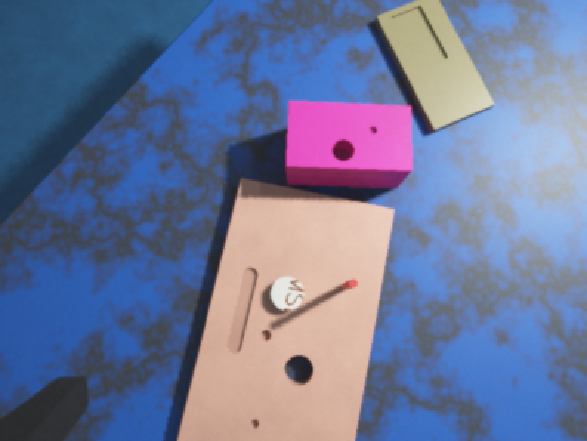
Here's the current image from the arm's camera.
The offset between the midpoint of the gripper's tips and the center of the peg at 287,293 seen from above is 3.0 centimeters.
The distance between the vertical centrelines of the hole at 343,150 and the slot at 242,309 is 13.7 centimeters.
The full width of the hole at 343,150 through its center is 1.7 centimeters.
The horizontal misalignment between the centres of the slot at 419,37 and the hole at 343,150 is 14.0 centimeters.
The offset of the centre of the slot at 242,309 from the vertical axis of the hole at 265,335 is 2.6 centimeters.
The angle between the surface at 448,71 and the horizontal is 0°.
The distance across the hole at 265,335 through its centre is 0.8 centimeters.
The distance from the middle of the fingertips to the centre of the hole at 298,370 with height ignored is 3.6 centimeters.
